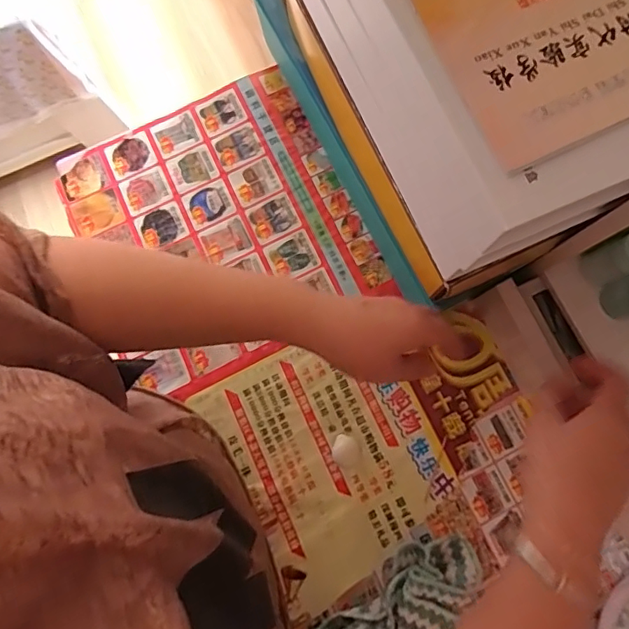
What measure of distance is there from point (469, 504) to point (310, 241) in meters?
0.28

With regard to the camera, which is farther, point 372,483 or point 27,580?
point 372,483

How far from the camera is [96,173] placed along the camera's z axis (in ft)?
1.82

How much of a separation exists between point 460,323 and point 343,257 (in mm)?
131

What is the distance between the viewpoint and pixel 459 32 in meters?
0.23

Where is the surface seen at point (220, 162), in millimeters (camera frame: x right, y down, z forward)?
(-99, -166, 547)

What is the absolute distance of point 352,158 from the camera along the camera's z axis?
495 mm

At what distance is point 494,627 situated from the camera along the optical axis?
0.30 meters

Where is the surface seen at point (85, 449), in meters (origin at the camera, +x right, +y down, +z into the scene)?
(-0.096, 0.054, 0.241)

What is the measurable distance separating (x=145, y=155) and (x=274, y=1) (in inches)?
8.39

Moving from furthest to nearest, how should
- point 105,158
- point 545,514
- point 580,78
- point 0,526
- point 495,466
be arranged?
point 105,158, point 495,466, point 545,514, point 580,78, point 0,526

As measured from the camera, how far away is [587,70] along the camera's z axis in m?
0.23

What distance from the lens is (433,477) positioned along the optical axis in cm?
50.0

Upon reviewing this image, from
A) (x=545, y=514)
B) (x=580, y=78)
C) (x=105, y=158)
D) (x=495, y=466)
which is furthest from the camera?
(x=105, y=158)

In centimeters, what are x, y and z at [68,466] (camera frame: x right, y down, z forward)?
(-9.8, 5.8, 23.2)

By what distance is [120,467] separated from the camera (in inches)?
10.09

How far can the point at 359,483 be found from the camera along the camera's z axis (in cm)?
50.4

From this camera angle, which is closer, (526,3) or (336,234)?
(526,3)

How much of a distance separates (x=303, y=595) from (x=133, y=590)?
1.012 feet

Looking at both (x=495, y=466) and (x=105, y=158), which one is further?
(x=105, y=158)

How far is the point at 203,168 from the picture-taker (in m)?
0.55

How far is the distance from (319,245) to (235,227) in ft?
0.29

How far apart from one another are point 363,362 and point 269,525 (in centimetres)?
22.4
